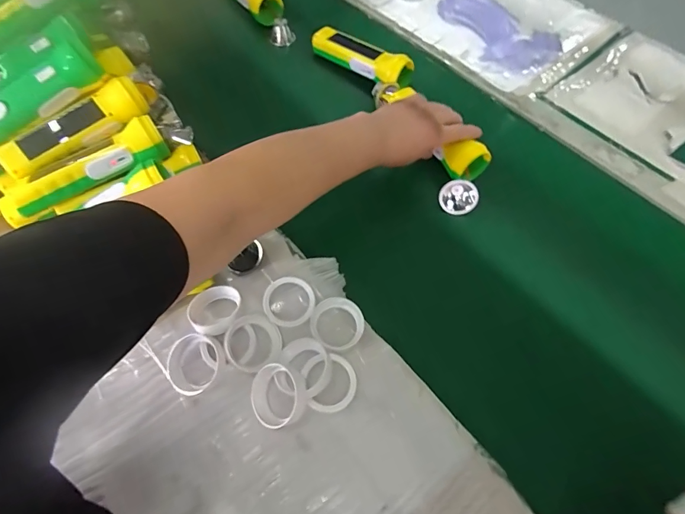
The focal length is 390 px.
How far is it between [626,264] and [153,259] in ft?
1.720

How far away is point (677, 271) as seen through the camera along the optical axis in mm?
473

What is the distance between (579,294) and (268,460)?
1.343 feet

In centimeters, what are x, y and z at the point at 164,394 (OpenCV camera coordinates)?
(-16.7, 12.8, 35.8)

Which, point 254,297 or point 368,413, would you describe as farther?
point 254,297

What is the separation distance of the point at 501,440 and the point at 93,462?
42.4cm

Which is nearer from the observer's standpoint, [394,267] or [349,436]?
[349,436]

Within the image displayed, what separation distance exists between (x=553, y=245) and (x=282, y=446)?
0.407 m

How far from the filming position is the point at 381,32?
680 mm

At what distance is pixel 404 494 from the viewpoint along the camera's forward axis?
33.3 centimetres

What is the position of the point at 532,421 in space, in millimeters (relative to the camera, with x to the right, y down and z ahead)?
(219, 191, 463)

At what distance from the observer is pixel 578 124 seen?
1.896 ft

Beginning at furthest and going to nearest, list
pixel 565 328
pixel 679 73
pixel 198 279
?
pixel 679 73 > pixel 565 328 > pixel 198 279

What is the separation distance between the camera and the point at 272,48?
0.655m

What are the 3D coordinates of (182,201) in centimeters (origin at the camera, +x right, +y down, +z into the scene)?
(-11.5, -4.0, 27.4)

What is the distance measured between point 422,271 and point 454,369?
13.5 centimetres

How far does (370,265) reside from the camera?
0.541 m

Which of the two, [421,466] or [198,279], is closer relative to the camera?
[198,279]

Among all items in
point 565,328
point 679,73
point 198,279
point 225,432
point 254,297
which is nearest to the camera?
point 198,279

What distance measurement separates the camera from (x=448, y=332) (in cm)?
53.4

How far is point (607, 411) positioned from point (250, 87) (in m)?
0.714

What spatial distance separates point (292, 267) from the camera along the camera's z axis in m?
0.431

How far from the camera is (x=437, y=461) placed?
1.145 feet
